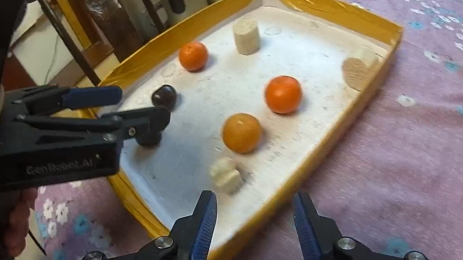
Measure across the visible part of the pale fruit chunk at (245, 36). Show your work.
True size ≈ 2.9 cm
Edges: (234, 38), (259, 34)
Apparent size = √((259 - 234)² + (38 - 34)²) = 25 px
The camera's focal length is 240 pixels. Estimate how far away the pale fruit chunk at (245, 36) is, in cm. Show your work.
Distance = focal length × true size / apparent size = 240 × 2.9 / 25 = 27.8 cm
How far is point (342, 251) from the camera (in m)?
0.072
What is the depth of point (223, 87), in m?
0.250
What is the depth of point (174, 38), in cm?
27.8
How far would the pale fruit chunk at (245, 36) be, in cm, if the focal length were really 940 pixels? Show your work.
Distance = focal length × true size / apparent size = 940 × 2.9 / 25 = 109.0 cm
